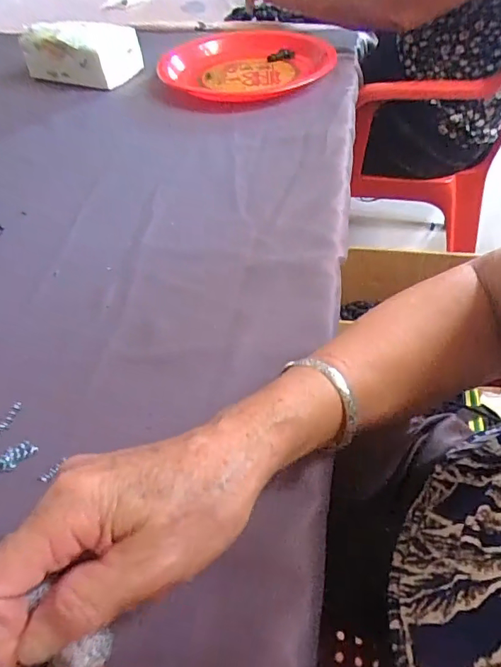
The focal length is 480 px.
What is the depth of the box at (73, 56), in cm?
70.5
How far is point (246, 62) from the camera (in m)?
0.681
